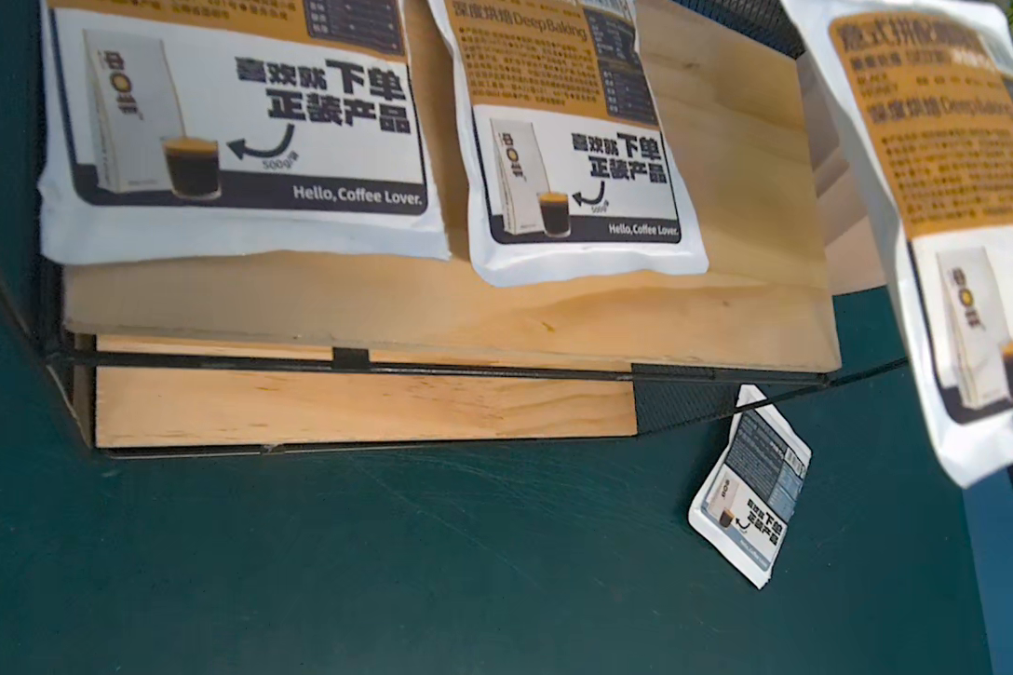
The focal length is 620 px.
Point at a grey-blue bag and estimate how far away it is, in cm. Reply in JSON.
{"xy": [751, 494], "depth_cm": 46.1}
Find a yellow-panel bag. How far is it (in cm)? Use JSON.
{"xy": [973, 176], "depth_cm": 15.0}
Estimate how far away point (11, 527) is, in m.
0.247
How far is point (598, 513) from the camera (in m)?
0.398
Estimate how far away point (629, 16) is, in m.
0.235
